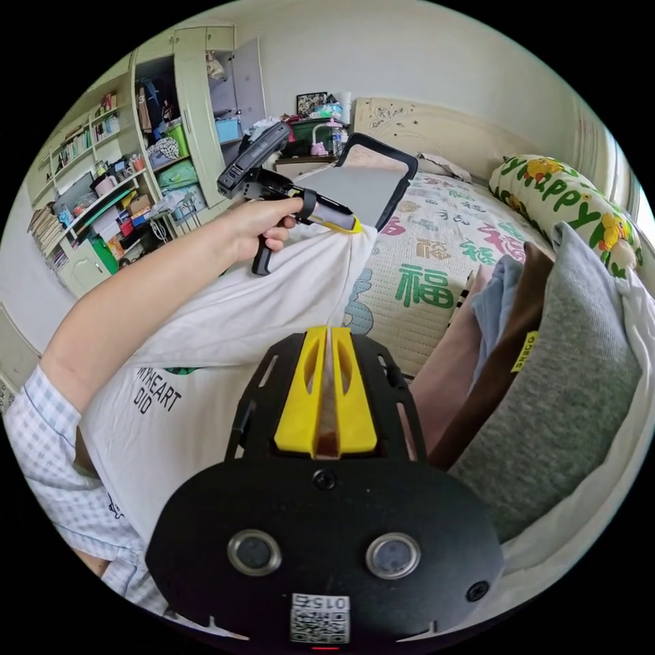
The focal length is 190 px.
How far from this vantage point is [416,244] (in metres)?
0.384

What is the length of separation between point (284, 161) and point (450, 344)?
1998 mm

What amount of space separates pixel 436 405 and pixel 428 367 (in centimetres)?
4.5

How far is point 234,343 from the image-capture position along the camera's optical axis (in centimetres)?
22.4

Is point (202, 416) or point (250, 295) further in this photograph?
point (250, 295)

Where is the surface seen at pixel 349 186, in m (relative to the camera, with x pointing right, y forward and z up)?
(0.087, 0.659, 0.589)

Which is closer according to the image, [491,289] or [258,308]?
[491,289]

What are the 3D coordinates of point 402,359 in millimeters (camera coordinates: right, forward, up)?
(94, 233, -37)

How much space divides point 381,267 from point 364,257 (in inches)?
1.81

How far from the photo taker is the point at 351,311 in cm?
27.8

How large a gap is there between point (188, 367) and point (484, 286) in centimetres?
41.9

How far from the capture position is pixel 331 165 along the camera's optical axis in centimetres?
106.6

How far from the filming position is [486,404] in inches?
3.54

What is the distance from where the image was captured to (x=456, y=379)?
16.2 cm

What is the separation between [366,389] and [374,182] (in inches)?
38.06

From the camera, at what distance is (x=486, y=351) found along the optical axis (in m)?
0.153

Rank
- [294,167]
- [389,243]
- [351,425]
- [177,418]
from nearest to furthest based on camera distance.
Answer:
[351,425] < [177,418] < [389,243] < [294,167]

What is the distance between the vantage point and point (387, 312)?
276 mm

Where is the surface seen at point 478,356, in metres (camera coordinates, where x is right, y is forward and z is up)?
(0.161, 0.167, -0.028)

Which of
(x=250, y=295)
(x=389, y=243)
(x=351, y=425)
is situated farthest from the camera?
(x=389, y=243)

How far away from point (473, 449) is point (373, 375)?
0.246 feet

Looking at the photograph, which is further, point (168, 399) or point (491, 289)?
point (168, 399)

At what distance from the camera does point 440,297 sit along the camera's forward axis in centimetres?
28.7
